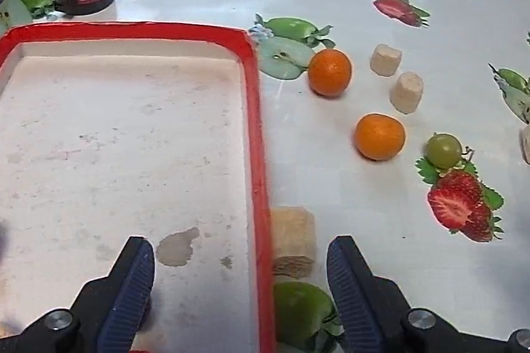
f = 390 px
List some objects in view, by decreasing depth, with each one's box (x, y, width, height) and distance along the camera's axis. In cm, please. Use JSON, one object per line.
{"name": "beige wooden block", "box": [370, 44, 32, 33], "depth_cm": 30.7}
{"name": "beige wooden block", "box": [390, 72, 33, 42], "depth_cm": 28.2}
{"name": "orange fruit", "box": [307, 49, 45, 48], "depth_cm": 27.5}
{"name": "green grape", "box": [425, 133, 38, 38], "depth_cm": 25.1}
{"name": "orange fruit", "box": [354, 113, 52, 48], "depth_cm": 24.3}
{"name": "beige wooden block", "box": [270, 207, 46, 72], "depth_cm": 19.0}

